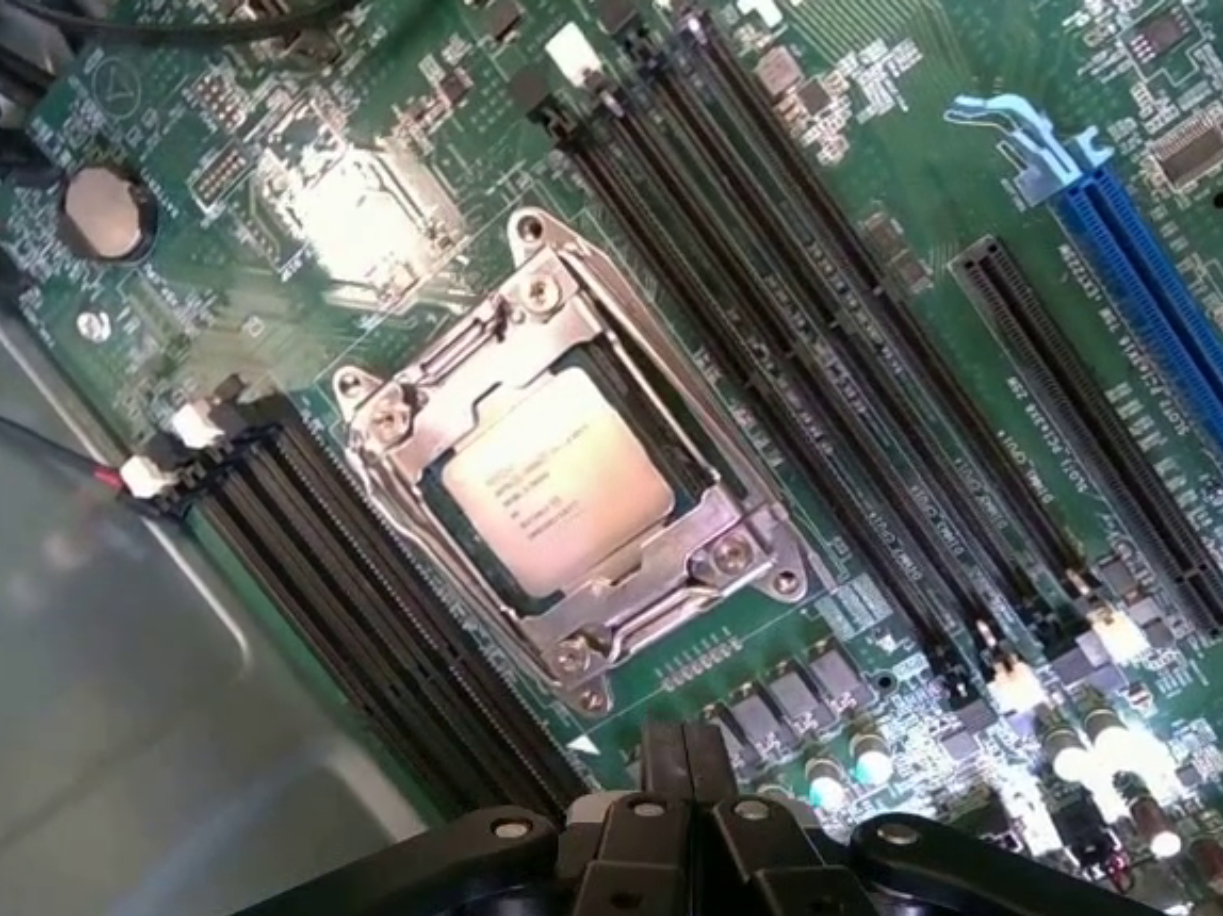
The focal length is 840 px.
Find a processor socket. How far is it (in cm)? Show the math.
Pixel: (555, 456)
Opposite edges: (446, 576), (697, 375)
Apparent size = sqrt((697 - 446)**2 + (576 - 375)**2) = 322 px
Physical size ~ 7.7 cm
Distance = focal length * physical size / apparent size = 840 * 7.7 / 322 = 20.1 cm
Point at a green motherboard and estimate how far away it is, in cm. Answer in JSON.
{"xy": [335, 182], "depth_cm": 18.6}
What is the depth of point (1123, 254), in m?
0.149
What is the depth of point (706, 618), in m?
0.195
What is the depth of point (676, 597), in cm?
18.9
